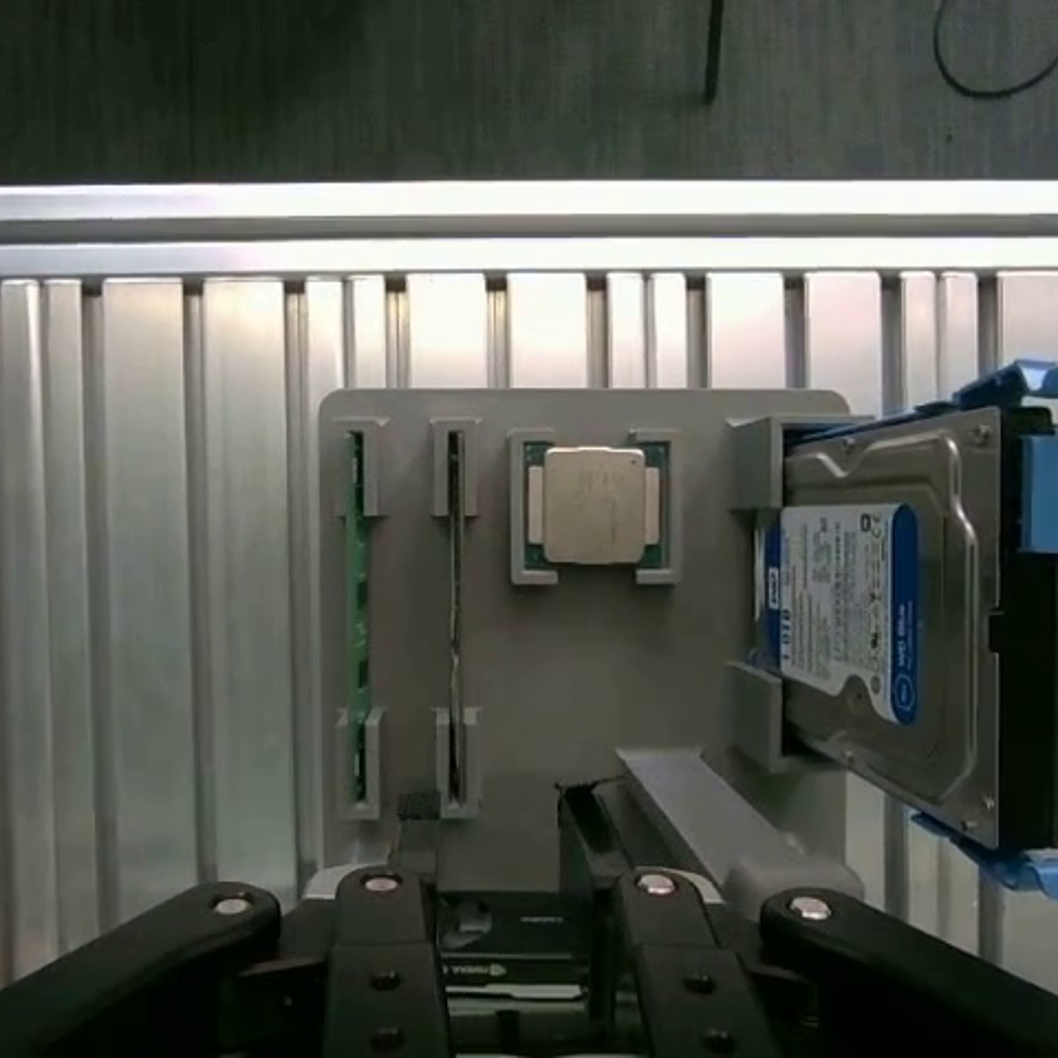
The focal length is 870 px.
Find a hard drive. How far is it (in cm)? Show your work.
Location: (922, 638)
Edge pixels: (923, 417), (923, 812)
Span in pixels = 812 − 417 = 395 px
True span ≈ 10.1 cm
Distance from the camera = focal length × true span / span in pixels = 870 × 10.1 / 395 = 22.2 cm
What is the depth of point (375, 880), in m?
0.11
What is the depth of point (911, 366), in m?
0.35
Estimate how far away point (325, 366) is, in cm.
34.2
